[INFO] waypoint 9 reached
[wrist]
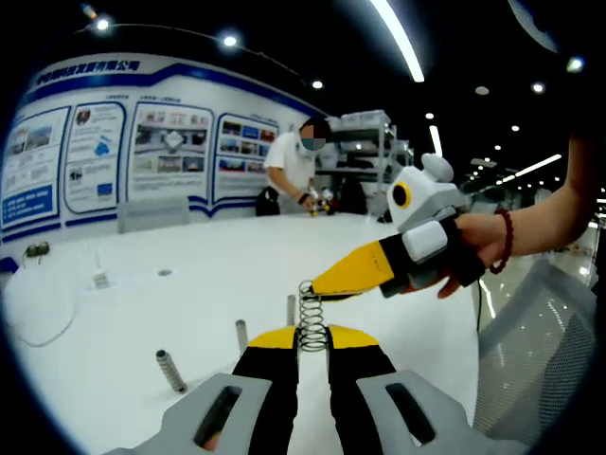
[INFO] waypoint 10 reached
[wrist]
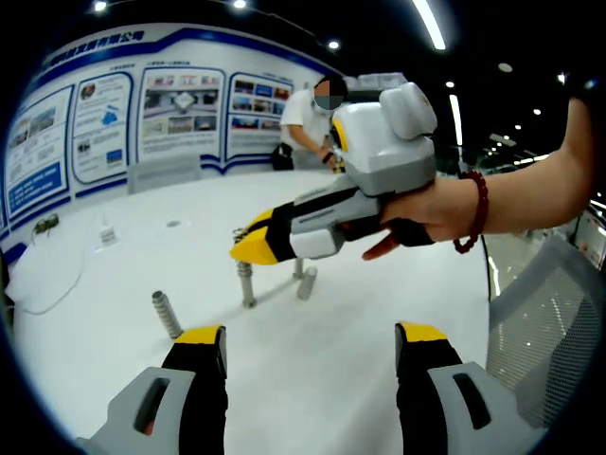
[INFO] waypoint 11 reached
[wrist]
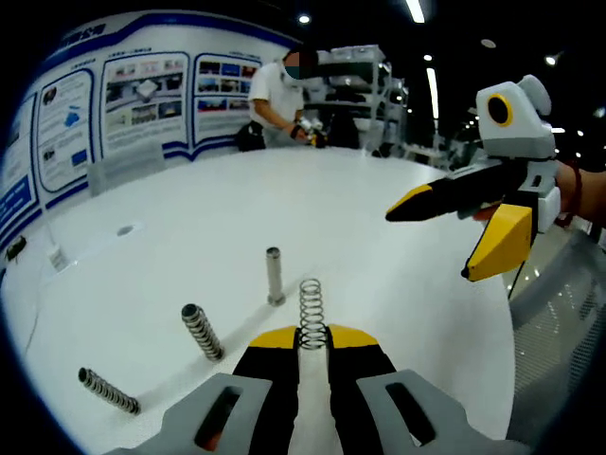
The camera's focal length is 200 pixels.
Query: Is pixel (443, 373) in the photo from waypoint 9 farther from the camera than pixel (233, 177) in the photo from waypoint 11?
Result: nope
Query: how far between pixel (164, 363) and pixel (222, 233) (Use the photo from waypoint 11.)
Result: approximately 8.3 inches
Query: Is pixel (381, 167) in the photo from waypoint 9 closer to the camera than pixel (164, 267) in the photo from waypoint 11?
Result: nope
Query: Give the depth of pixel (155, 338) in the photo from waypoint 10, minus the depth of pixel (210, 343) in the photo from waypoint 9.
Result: -2.9 inches
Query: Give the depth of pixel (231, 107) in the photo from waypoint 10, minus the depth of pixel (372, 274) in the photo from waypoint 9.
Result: 69.2 inches
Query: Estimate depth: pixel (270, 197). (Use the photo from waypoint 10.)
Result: approximately 25.9 inches
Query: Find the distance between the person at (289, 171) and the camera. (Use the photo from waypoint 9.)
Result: approximately 58.3 inches
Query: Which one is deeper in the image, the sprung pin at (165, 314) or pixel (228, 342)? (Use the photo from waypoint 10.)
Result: pixel (228, 342)
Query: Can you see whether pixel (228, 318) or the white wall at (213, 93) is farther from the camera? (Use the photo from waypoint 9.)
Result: the white wall at (213, 93)
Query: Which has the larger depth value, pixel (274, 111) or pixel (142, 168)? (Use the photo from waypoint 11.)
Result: pixel (274, 111)
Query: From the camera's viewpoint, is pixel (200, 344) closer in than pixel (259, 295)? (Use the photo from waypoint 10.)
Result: yep
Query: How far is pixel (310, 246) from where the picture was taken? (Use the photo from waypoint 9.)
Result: approximately 27.4 inches
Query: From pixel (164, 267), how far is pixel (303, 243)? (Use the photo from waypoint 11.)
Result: approximately 7.6 inches
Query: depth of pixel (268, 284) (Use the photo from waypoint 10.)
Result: approximately 9.9 inches
